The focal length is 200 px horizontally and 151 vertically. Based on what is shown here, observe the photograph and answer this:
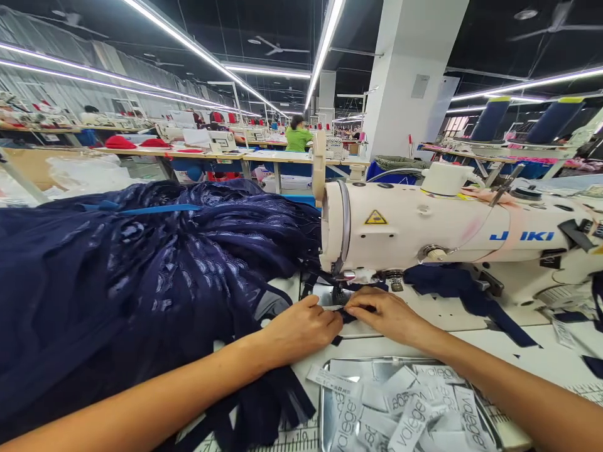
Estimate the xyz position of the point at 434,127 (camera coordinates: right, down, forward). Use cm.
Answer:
(167.6, -165.8, 227.4)

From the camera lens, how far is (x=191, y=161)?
78.85 inches

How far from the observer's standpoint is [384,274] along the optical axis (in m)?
0.23

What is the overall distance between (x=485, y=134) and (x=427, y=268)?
1.399ft

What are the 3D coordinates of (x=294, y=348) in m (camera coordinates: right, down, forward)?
(-0.006, 0.174, 0.218)

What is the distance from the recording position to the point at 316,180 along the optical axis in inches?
8.76

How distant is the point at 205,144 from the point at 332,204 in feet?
6.89

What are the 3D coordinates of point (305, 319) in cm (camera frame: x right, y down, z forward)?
(0.6, 14.1, 23.0)

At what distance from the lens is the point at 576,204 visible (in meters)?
0.17

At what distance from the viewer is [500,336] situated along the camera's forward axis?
0.795 ft

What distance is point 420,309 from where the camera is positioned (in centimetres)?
29.6

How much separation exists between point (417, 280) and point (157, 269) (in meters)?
0.38

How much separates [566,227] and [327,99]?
9515 mm

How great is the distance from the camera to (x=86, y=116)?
194.25 inches

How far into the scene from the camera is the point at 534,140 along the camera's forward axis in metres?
0.38

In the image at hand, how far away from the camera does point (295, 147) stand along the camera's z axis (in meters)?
2.75

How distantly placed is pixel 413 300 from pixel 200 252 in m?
0.35
